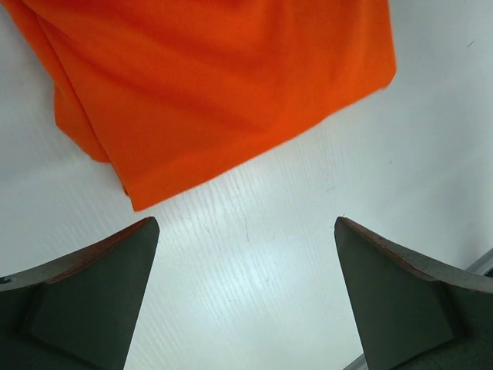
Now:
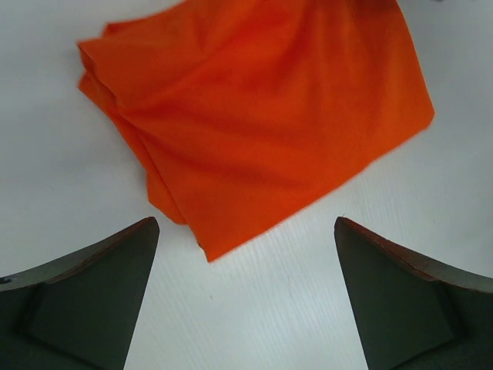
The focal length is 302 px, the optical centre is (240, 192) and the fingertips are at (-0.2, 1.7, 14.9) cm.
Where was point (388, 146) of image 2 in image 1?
[350, 98]
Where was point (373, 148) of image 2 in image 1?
[336, 96]
